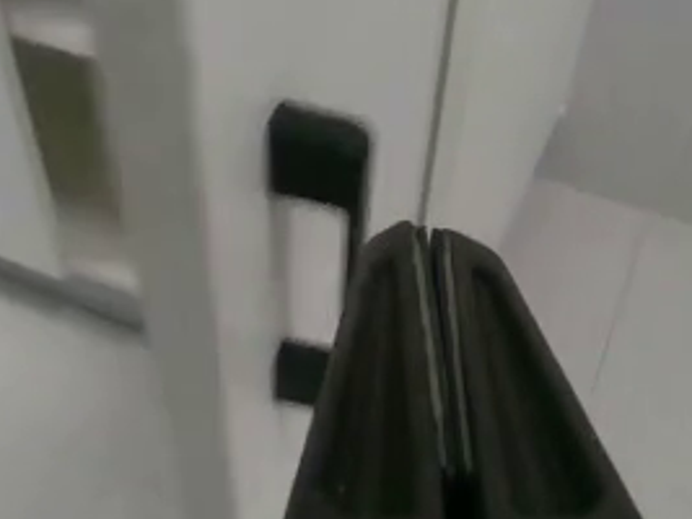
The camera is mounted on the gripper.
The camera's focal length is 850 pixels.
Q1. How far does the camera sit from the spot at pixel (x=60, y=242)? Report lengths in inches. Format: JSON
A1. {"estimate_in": 33.6}

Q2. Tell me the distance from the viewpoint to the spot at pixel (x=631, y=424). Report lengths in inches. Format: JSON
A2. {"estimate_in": 37.9}

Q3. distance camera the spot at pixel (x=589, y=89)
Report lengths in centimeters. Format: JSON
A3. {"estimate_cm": 113.8}

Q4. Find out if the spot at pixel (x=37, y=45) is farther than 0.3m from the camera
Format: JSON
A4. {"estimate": true}

